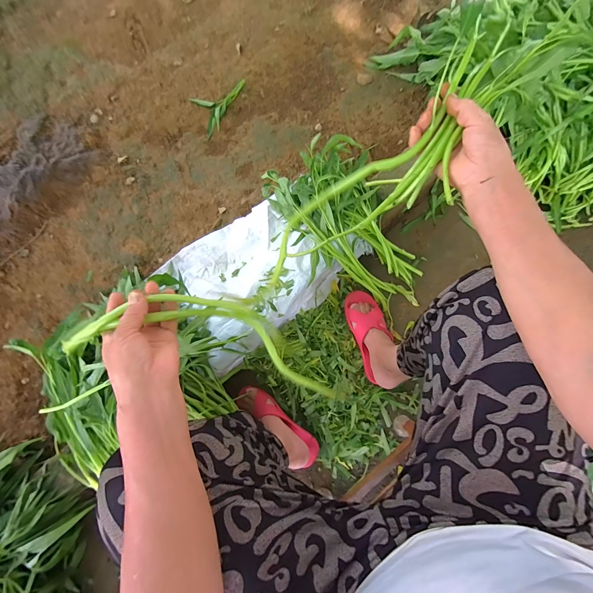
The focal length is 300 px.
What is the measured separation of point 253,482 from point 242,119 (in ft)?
3.32

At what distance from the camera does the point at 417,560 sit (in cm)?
29.5

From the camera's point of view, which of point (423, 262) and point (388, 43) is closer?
point (423, 262)

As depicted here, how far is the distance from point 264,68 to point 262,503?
47.49 inches

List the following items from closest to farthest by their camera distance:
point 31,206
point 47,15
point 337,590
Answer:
point 337,590 < point 31,206 < point 47,15

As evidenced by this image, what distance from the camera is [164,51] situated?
3.430ft

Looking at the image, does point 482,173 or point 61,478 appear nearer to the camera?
point 482,173

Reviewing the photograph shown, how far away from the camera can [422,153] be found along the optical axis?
383 millimetres

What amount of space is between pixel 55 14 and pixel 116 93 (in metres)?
0.49

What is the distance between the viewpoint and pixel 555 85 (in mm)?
683

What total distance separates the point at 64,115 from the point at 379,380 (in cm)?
126.9

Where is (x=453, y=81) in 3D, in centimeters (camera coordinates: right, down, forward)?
(19.3, -26.4, 36.3)

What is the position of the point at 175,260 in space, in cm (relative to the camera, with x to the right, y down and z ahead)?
(-33.7, -9.9, 82.4)

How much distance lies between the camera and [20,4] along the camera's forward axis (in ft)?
3.70

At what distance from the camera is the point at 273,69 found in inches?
39.28

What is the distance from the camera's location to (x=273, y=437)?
1.952ft

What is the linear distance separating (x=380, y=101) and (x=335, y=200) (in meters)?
0.50

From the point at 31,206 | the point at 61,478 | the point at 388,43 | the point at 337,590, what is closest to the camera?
the point at 337,590

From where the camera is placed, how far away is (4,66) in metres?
1.04

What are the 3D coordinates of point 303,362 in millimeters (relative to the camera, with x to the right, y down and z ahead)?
(18, 166, 744)

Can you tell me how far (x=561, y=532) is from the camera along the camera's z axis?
0.31 meters

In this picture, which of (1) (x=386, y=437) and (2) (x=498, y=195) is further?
(1) (x=386, y=437)

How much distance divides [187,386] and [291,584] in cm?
41.1
